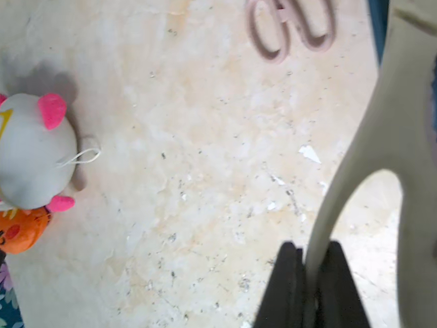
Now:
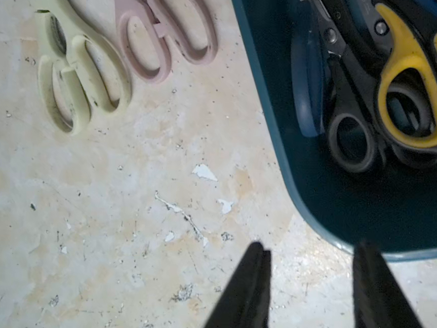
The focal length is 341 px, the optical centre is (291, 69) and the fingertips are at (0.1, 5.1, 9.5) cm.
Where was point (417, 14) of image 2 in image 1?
out of view
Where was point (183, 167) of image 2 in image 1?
[290, 145]
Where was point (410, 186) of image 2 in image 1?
out of view
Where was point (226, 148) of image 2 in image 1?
[333, 134]
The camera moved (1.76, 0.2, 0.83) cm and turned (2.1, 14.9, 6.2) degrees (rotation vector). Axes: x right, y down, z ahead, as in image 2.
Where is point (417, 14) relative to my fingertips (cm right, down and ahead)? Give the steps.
Same point in image 1: out of view, so can't triangulate
Depth: about 18.7 cm
Right of the camera: about 6.9 cm
Down from the camera: about -2.8 cm
From the fingertips = (right, down, depth) - fingertips = (6.9, -2.8, 18.7) - (0.1, 5.1, 9.5) = (6.8, -7.9, 9.2) cm
Is that point where the fingertips would close? no
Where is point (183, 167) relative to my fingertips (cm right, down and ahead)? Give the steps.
Same point in image 1: (290, 145)
Lens distortion: small
Corrected for the turn = (290, 145) rotated by (-2.1, -14.9, -6.2) degrees = (208, 166)
Disparity in x = 208 - 183 = 25 px
Pixels from centre = 208 - 291 = -83 px
Depth = (focal length * move right - pixels from centre * move ahead) / disparity = (341 * 1.76 - (-83) * 0.83) / 25 = (600.16 - (-68.89)) / 25 = 669.05 / 25 = 26.8 cm
Right of the camera: about -8.5 cm
Down from the camera: about 7.2 cm
From the fingertips = (right, down, depth) - fingertips = (-8.5, 7.2, 26.8) - (0.1, 5.1, 9.5) = (-8.6, 2.1, 17.3) cm
Is that point where the fingertips would close? no
